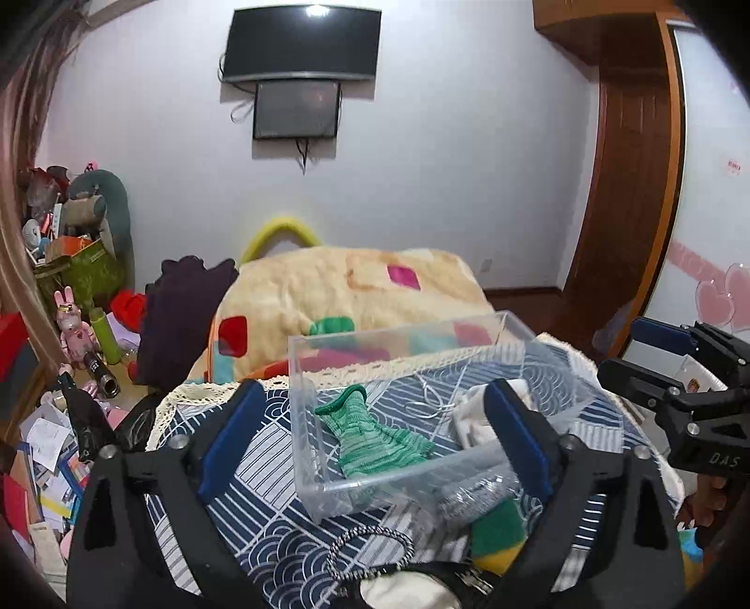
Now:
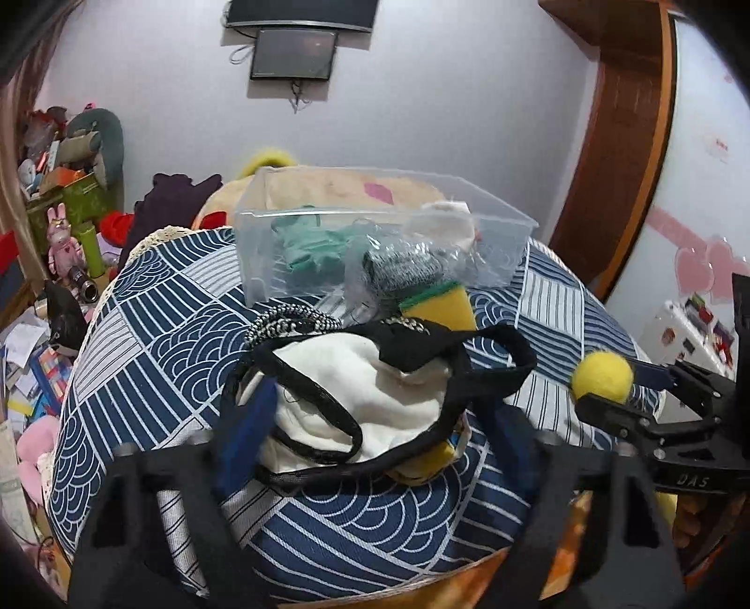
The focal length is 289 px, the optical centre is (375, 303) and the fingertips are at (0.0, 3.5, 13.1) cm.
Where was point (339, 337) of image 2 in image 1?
[421, 581]
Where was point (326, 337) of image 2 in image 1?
[412, 586]
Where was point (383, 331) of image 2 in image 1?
[463, 591]
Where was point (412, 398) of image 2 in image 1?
out of view
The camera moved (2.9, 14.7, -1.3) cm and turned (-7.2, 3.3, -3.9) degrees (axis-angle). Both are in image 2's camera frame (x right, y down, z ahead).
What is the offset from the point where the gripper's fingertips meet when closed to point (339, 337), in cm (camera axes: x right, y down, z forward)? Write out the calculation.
Same point in image 1: (421, 581)
Lens distortion: too large to triangulate
Depth ≈ 14.6 cm
Right of the camera = (x - centre x) * depth / focal length = (339 - 375) * 14.6 / 289 = -1.8 cm
Down from the camera = (y - centre y) * depth / focal length = (337 - 303) * 14.6 / 289 = 1.7 cm
From the fingertips = (right, down, depth) - fingertips = (-1.8, 1.7, 14.6) - (0.0, 3.5, 13.1) = (-1.8, -1.8, 1.5) cm
Is that point where the fingertips would close? no
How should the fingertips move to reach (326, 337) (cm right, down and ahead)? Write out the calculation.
Same point in image 1: (412, 586)
Lens distortion: too large to triangulate
Depth ≈ 14.6 cm
Right of the camera = (x - centre x) * depth / focal length = (326 - 375) * 14.6 / 289 = -2.5 cm
Down from the camera = (y - centre y) * depth / focal length = (337 - 303) * 14.6 / 289 = 1.7 cm
From the fingertips = (right, down, depth) - fingertips = (-2.5, 1.7, 14.6) - (0.0, 3.5, 13.1) = (-2.5, -1.8, 1.5) cm
Is that point where the fingertips would close? no
